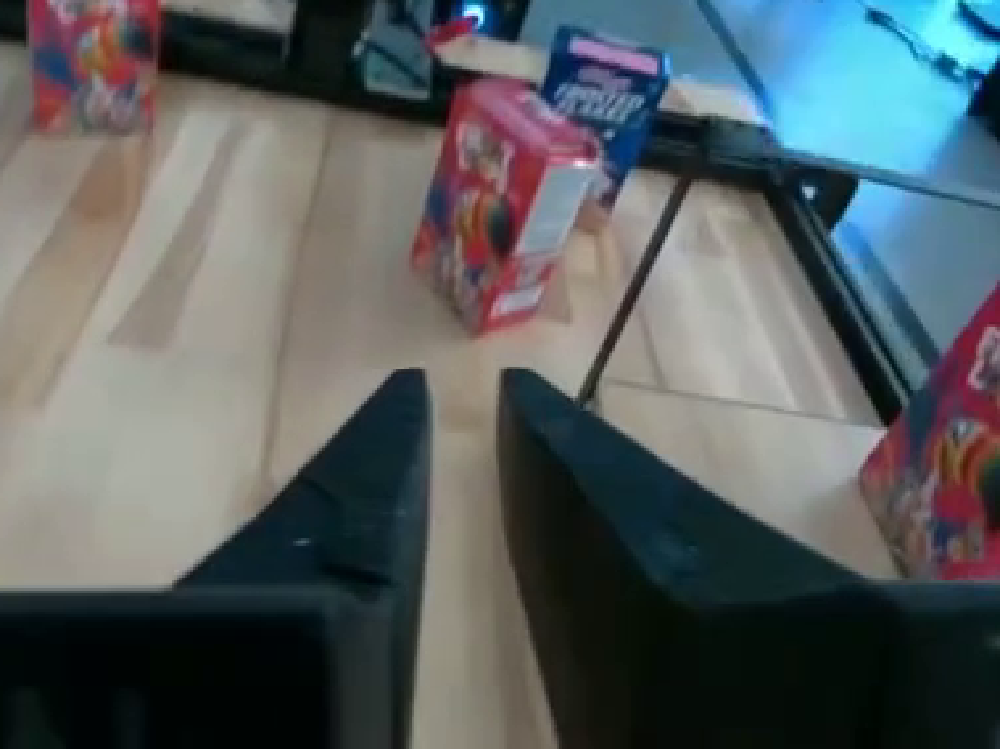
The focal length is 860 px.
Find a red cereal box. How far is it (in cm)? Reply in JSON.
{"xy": [518, 156], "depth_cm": 42.9}
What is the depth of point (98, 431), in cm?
38.4
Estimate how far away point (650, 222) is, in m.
0.62
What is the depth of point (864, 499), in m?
0.38
